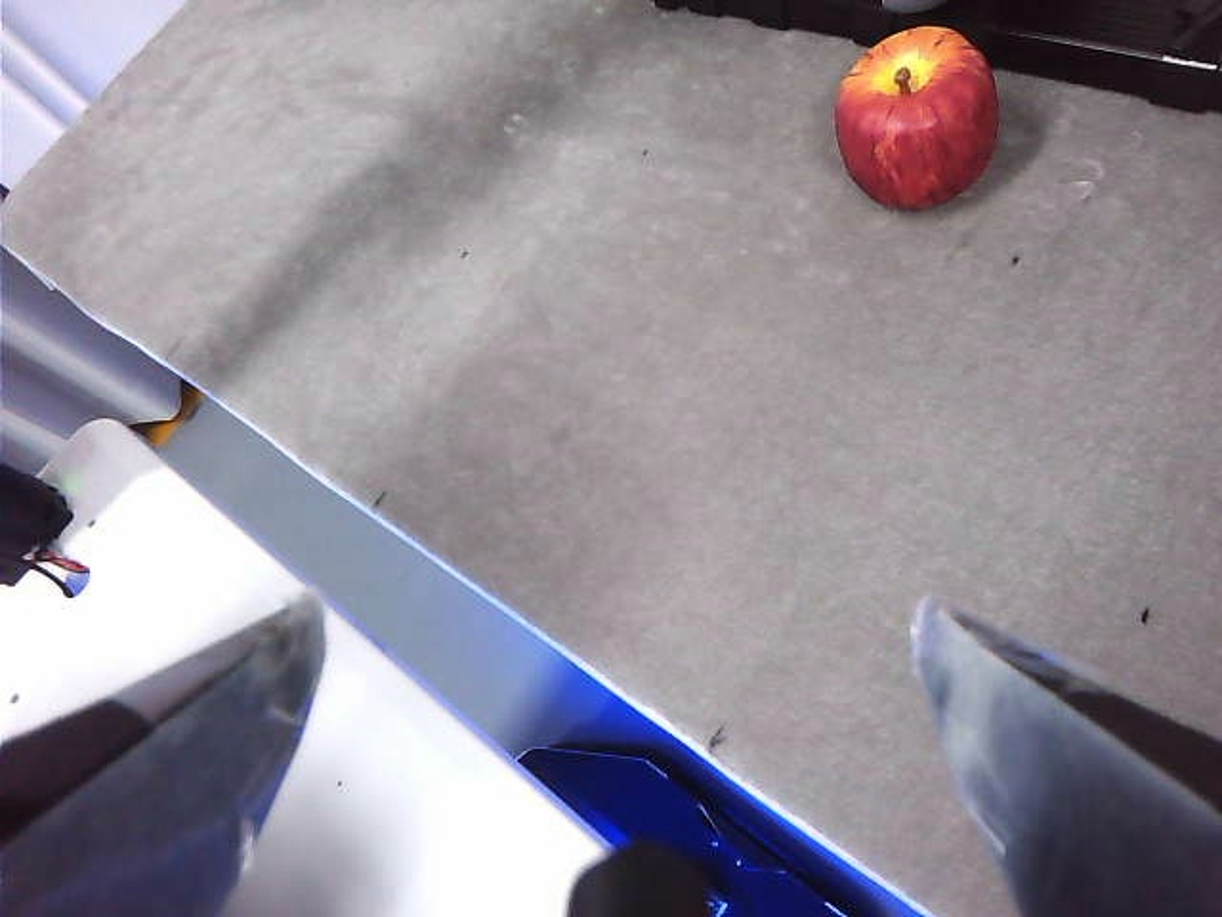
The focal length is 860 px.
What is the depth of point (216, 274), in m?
0.587
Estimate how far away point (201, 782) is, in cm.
9.8
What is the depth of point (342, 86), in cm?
63.4
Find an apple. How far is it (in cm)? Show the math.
Position in the image: (915, 115)
Edges: (835, 118), (999, 118)
Apparent size = 999 − 835 = 164 px
True size ≈ 6.9 cm
Depth = focal length × true size ÷ apparent size = 860 × 6.9 ÷ 164 = 36.2 cm
